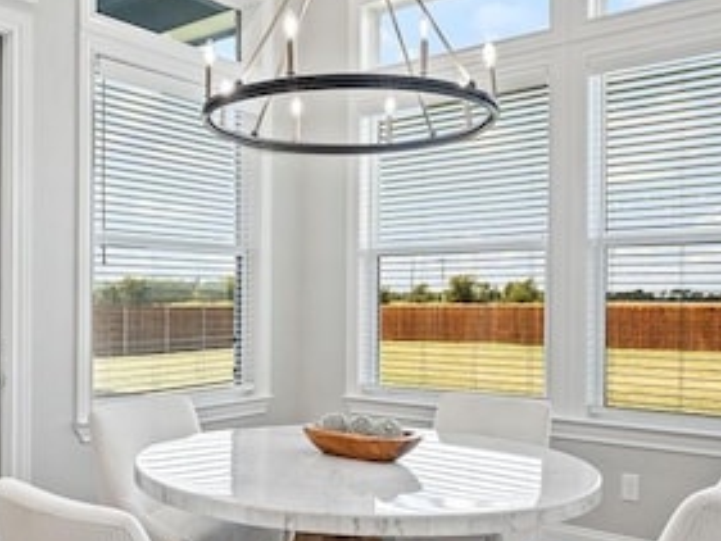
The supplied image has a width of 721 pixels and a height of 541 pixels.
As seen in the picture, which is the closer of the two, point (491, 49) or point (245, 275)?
point (491, 49)

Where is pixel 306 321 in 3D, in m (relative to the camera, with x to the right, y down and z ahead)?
(-0.33, 0.31, 4.70)

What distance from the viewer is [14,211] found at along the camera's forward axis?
3.19 meters

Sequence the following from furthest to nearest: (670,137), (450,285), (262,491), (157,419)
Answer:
1. (450,285)
2. (670,137)
3. (157,419)
4. (262,491)

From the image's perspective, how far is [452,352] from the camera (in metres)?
4.25

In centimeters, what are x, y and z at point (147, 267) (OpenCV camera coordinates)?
(-108, -1, 391)

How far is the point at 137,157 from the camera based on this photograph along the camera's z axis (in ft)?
12.6

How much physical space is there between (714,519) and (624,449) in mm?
2221

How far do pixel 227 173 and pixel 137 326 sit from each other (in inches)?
41.0

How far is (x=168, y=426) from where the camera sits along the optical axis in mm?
2892

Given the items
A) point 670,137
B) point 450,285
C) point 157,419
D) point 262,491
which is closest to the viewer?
point 262,491

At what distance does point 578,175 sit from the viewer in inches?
149

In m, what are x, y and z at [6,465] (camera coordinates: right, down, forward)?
(-1.46, 0.80, 3.13)

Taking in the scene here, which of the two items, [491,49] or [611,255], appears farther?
[611,255]

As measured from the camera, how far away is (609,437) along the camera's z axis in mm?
3647

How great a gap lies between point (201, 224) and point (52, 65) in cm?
114

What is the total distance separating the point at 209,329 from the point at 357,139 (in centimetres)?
140

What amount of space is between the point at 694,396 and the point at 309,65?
2783 millimetres

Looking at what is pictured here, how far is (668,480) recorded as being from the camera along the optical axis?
350cm

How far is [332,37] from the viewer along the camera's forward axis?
4643 mm

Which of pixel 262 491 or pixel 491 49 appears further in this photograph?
pixel 491 49

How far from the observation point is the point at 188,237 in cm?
411

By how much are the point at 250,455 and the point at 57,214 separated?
5.55ft
